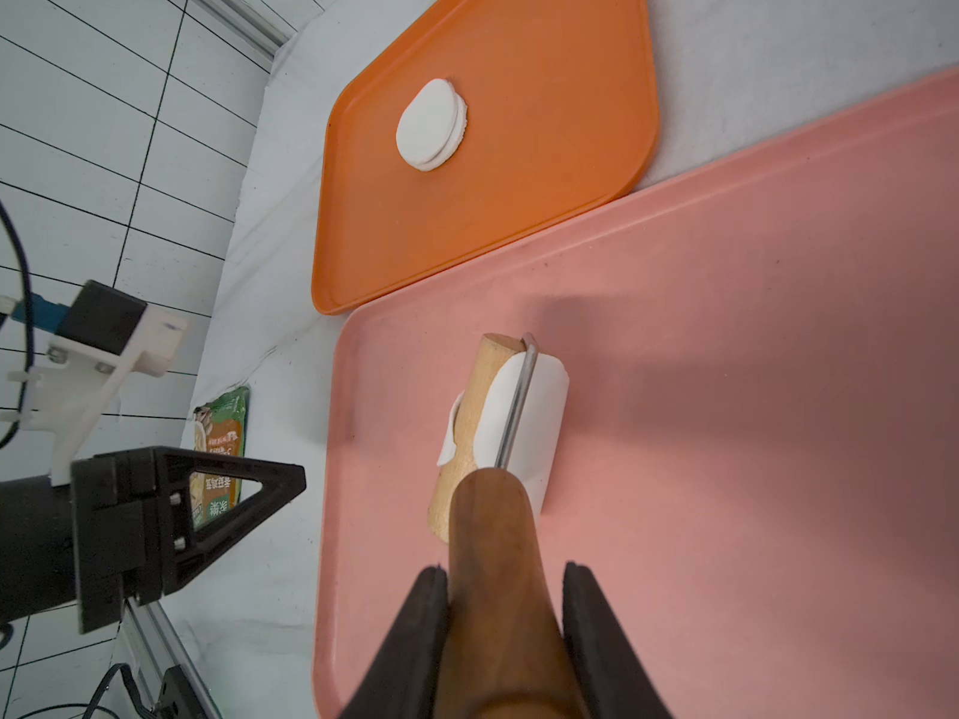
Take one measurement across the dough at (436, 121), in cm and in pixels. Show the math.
Physical size ≈ 5.9 cm
Edge pixels: (406, 160), (458, 95)
Size in the image = √((458 − 406)² + (160 − 95)²) = 83 px
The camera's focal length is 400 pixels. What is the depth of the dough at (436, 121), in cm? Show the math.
Depth = focal length × physical size ÷ size in the image = 400 × 5.9 ÷ 83 = 28.4 cm
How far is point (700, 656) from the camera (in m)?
0.156
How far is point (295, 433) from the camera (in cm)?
35.9
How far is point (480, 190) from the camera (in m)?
0.271
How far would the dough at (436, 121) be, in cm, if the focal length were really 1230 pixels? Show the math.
Depth = focal length × physical size ÷ size in the image = 1230 × 5.9 ÷ 83 = 87.4 cm
